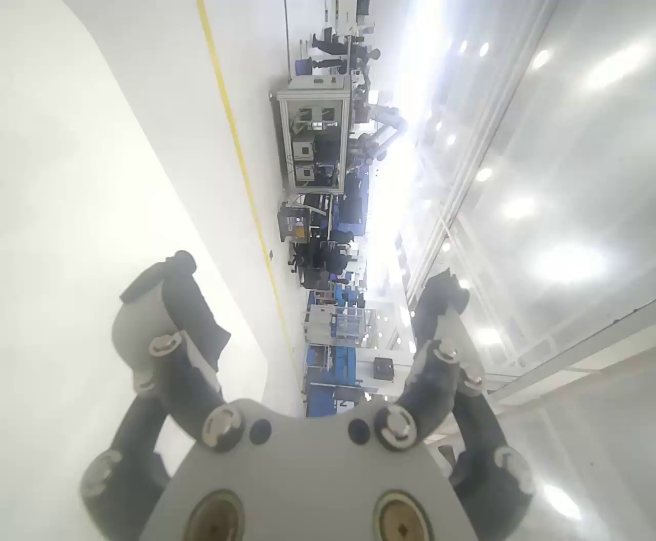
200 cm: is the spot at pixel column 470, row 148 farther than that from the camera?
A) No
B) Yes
B
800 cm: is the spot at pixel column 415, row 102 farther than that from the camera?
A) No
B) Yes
A
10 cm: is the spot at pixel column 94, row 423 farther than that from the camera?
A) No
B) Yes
B
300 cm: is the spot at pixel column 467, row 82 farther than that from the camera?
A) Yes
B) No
A
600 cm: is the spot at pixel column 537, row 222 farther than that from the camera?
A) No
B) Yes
A
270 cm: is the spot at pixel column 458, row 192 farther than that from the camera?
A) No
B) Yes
B
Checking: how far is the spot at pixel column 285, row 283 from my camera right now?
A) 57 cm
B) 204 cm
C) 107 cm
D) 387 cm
D
